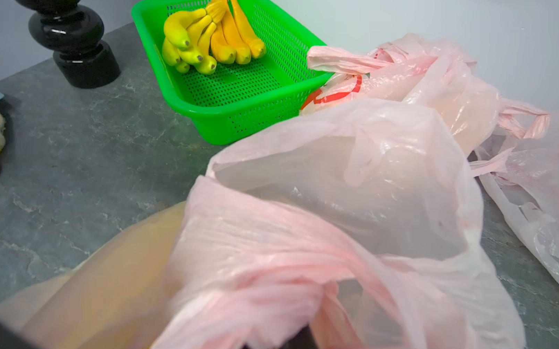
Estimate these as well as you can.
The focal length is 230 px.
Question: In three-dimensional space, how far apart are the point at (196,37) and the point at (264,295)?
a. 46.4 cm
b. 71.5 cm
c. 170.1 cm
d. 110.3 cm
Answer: a

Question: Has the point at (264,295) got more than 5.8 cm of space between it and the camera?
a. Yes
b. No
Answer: a

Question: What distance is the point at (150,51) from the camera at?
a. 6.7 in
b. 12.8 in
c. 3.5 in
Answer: b

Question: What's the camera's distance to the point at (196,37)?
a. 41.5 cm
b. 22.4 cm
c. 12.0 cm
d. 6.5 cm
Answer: a

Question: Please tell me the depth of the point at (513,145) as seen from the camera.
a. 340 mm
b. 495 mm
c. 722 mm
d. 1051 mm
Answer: a

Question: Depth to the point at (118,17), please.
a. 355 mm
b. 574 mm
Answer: b

